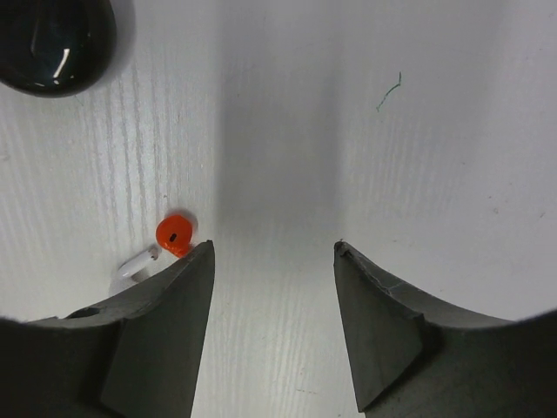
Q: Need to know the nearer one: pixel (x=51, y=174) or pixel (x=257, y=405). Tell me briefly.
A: Looks like pixel (x=51, y=174).
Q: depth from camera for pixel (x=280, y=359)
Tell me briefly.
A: Its depth is about 7.8 inches.
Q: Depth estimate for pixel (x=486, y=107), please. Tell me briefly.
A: Around 5.8 inches.
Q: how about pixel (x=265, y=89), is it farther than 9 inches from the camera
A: No.
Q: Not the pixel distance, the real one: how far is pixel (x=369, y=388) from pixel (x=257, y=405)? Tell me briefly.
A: Estimated: 5.8 inches.
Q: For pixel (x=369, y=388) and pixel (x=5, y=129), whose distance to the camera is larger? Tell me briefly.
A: The farther one is pixel (x=5, y=129).
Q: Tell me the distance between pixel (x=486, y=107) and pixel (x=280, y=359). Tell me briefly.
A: Looks like 6.6 inches.
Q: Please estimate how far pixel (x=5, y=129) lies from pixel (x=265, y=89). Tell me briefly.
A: 4.1 inches
